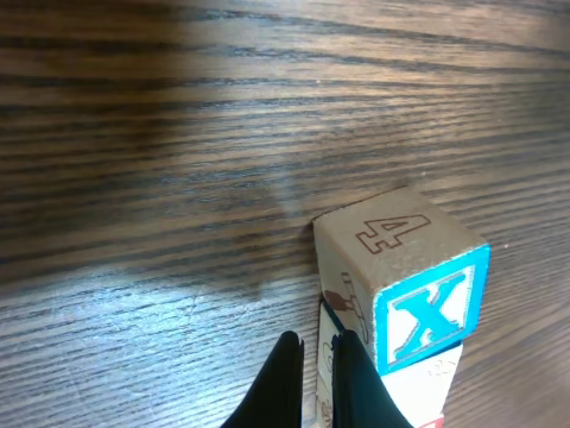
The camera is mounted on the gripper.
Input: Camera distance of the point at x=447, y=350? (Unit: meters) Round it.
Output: about 0.09 meters
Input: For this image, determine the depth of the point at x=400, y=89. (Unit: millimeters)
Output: about 88 millimeters
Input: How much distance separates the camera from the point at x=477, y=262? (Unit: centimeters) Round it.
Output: about 8 centimeters
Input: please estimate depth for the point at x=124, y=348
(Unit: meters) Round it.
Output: about 0.10 meters
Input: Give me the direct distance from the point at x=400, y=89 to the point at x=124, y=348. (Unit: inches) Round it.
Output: about 4 inches
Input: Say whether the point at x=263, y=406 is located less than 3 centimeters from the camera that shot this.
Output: nope
